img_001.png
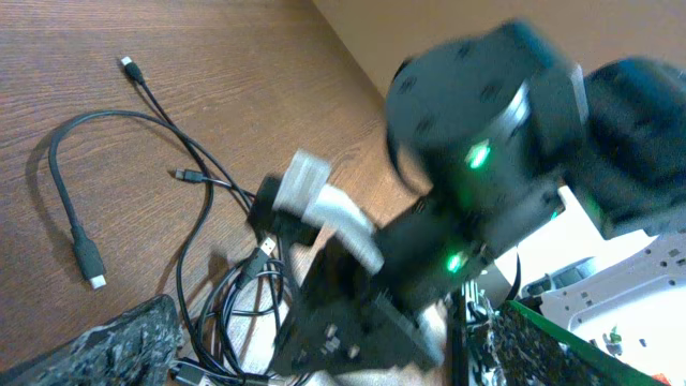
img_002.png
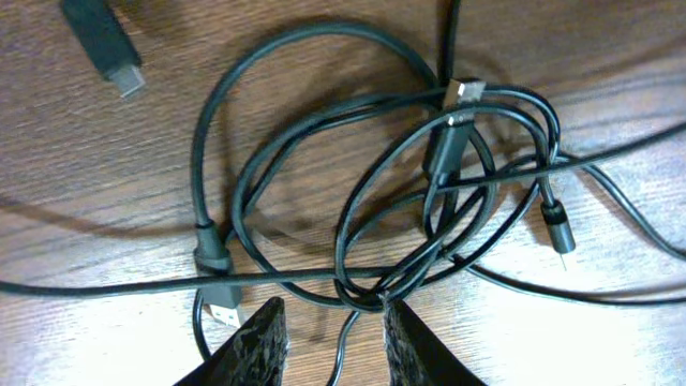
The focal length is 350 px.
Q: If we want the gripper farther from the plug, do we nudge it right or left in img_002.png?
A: Left
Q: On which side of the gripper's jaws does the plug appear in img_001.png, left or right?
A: Left
